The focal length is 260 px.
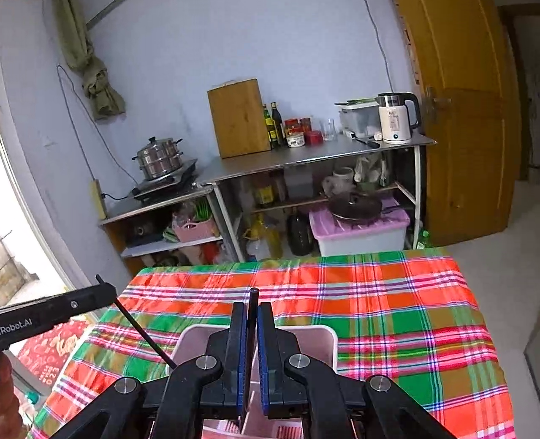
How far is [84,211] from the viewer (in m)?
1.170

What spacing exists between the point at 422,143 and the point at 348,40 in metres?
0.768

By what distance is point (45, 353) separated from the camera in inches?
46.88

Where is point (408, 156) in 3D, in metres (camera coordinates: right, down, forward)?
(0.777, -0.369, 1.288)

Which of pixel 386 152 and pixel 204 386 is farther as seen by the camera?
pixel 386 152

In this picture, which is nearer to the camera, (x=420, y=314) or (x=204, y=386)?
(x=204, y=386)

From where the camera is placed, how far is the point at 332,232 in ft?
4.309

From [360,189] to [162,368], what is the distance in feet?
4.499

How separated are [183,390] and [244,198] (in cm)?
150.6

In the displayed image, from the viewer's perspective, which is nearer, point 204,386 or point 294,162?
point 204,386

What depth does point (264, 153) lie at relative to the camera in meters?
1.432

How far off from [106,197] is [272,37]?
1.384 metres

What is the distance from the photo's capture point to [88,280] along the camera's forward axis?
3.720 feet

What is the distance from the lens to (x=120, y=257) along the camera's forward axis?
4.633ft

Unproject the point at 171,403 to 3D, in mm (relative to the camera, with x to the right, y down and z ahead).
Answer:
(-25, 48, 52)

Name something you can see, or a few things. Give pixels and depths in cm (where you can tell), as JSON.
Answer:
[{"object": "holder", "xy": [314, 344], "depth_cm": 21.1}, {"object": "dark chopstick", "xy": [252, 300]}]

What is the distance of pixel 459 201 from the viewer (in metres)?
1.284

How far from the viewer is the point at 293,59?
52.04 inches
